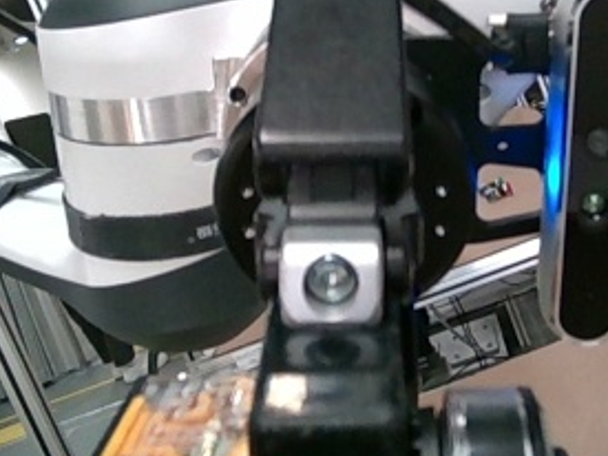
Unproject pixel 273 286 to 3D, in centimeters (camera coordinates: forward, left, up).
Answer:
(13.5, 0.4, -0.9)

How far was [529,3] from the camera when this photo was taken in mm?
224

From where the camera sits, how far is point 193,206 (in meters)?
0.280

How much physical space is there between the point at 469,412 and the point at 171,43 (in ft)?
0.558

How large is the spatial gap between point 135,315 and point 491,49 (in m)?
0.160

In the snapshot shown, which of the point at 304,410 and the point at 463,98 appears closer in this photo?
the point at 304,410

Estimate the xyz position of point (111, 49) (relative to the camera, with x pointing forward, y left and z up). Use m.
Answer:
(0.268, 0.059, 0.055)

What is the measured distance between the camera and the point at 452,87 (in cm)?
21.2

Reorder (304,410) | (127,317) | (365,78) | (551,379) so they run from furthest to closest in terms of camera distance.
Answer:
(551,379), (127,317), (365,78), (304,410)

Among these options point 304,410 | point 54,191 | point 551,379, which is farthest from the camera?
point 551,379

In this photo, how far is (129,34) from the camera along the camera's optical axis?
0.266 m

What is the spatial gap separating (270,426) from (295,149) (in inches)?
1.64

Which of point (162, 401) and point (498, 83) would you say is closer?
point (162, 401)

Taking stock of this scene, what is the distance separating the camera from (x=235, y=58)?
10.21 inches

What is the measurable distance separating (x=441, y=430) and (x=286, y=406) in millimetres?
25

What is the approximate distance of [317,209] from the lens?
133mm

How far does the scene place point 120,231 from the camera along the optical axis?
0.293 metres

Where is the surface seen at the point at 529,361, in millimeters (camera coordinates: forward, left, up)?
(1323, -354, -209)

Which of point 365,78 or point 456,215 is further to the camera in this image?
point 456,215

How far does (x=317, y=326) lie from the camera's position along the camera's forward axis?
0.130 metres

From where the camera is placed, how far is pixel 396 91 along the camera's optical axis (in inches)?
5.65

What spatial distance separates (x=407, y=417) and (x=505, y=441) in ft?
0.048

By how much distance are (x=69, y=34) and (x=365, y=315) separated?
18.4cm
